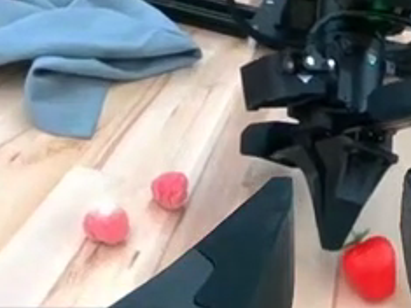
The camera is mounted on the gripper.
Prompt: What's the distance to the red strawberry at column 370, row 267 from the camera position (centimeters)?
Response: 39 cm

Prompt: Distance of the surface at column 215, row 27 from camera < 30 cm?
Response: No

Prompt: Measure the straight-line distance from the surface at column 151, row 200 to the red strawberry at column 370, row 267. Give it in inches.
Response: 7 in

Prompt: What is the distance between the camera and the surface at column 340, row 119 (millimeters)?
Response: 381 mm

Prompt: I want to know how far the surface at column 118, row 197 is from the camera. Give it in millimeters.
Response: 458 mm

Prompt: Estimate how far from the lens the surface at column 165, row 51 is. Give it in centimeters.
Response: 62 cm

